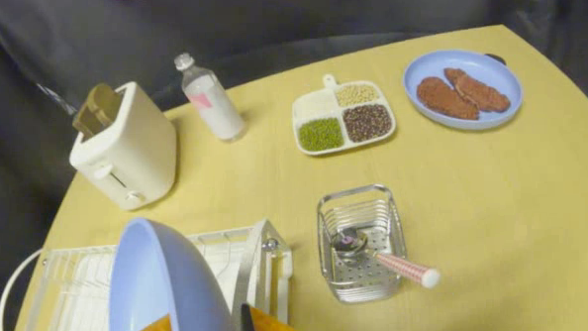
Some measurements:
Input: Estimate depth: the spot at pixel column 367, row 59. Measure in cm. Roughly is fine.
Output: approximately 66 centimeters
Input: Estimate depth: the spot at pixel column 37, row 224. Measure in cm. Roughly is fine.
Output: approximately 68 centimeters
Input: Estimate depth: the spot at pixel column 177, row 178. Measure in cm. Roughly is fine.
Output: approximately 58 centimeters
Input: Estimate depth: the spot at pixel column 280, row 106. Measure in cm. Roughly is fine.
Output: approximately 64 centimeters
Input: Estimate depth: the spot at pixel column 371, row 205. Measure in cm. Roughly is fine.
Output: approximately 34 centimeters
